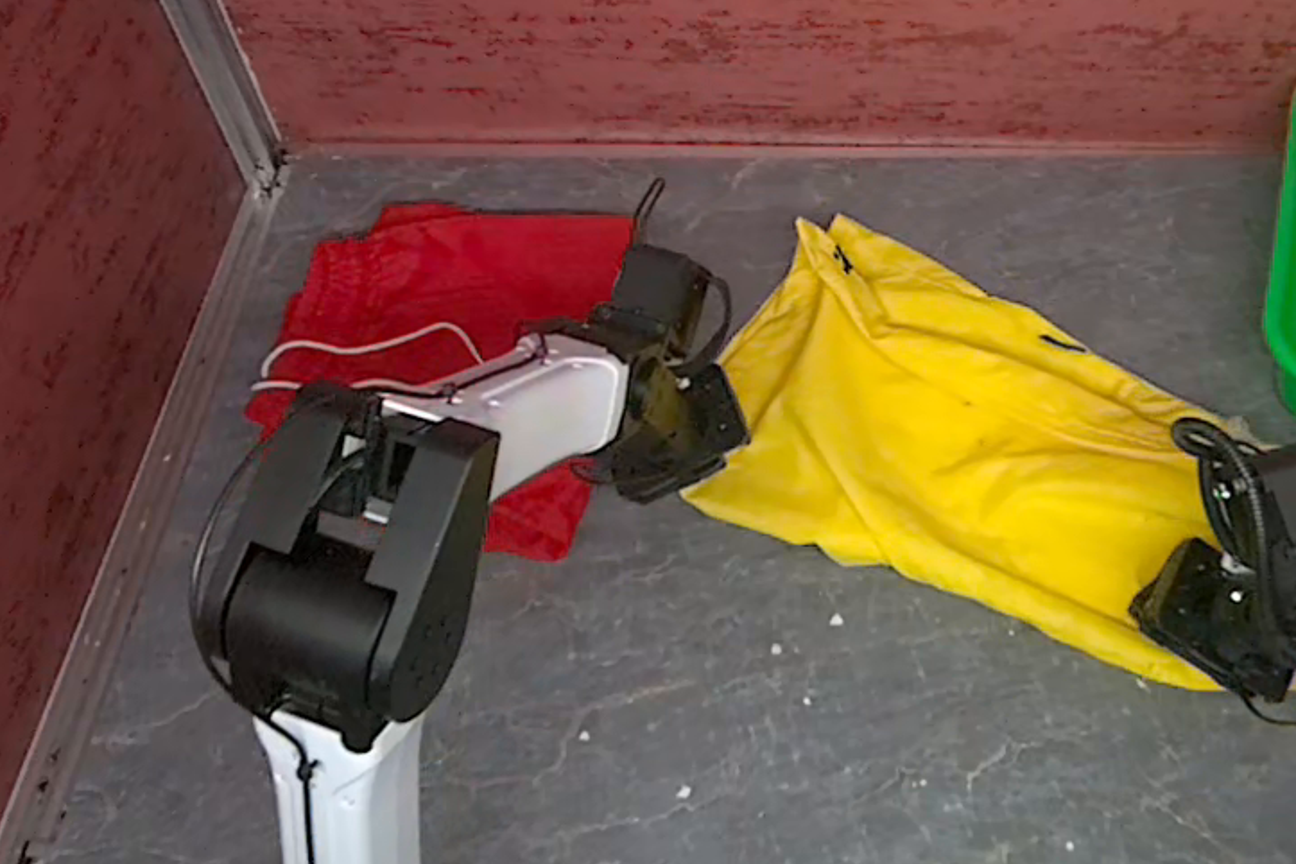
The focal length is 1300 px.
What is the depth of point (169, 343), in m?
1.13
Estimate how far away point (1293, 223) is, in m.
1.07
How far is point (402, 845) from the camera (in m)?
0.63
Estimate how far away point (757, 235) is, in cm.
118.4
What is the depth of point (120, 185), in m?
1.04
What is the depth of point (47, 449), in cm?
93.3
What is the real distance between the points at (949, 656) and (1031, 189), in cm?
47.3
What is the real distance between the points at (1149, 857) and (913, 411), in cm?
35.9
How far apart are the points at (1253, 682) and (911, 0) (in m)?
0.62
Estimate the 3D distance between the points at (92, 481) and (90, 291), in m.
0.15
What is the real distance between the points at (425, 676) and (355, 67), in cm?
78.5
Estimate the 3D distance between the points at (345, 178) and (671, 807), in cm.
67.1
